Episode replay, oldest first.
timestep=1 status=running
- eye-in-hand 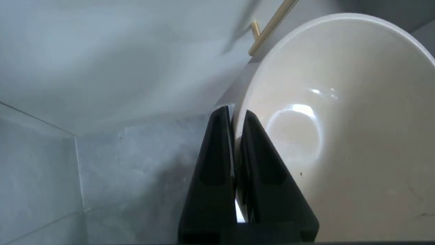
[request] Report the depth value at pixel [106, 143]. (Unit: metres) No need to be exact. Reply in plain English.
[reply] The z-distance from the camera to pixel [106, 143] is 0.77 m.
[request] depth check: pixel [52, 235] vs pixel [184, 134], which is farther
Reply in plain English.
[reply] Measured from the camera, the farther of pixel [52, 235] and pixel [184, 134] is pixel [184, 134].
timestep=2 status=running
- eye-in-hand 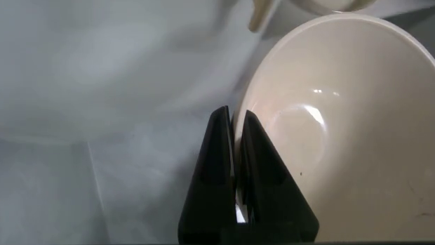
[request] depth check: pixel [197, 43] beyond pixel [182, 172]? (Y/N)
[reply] N
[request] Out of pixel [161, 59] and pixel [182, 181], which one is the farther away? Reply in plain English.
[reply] Checking pixel [161, 59] against pixel [182, 181], the farther from the camera turns out to be pixel [182, 181].
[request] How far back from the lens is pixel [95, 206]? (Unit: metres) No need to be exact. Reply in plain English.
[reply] Pixel [95, 206] lies at roughly 0.68 m from the camera.
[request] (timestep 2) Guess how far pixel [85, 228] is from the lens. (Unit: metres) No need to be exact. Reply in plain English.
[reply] The camera sees pixel [85, 228] at a depth of 0.61 m.
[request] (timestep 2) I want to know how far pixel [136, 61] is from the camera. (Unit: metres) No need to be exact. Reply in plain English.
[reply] The range from the camera to pixel [136, 61] is 0.29 m.
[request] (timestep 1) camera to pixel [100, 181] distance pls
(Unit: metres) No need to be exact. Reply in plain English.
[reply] The image puts pixel [100, 181] at a depth of 0.75 m.
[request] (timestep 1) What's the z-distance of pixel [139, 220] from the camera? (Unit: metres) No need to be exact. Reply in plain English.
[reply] Seen from the camera, pixel [139, 220] lies at a depth of 0.77 m.
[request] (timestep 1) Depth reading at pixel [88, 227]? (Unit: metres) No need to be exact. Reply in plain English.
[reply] From where the picture was taken, pixel [88, 227] is about 0.73 m away.
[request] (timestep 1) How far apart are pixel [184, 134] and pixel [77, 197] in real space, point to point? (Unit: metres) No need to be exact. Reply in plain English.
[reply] Pixel [184, 134] and pixel [77, 197] sit about 0.39 m from each other.
